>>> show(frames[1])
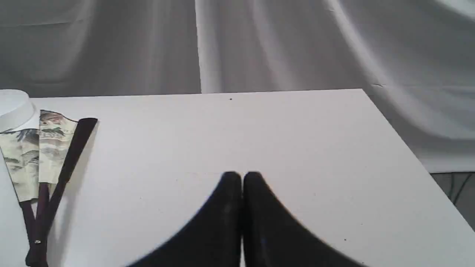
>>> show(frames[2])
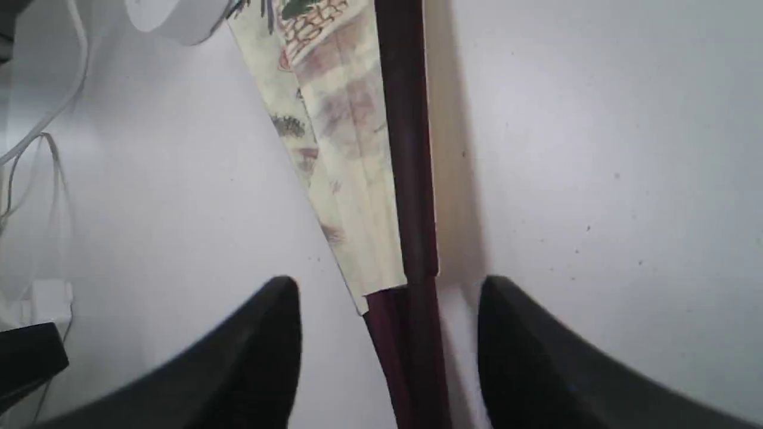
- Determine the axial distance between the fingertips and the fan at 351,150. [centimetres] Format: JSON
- {"estimate_cm": 10.4}
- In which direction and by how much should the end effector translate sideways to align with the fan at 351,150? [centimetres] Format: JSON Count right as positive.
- {"right_cm": -1.3}
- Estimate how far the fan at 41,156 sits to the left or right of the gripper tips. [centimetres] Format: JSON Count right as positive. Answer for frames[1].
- {"right_cm": -26.7}
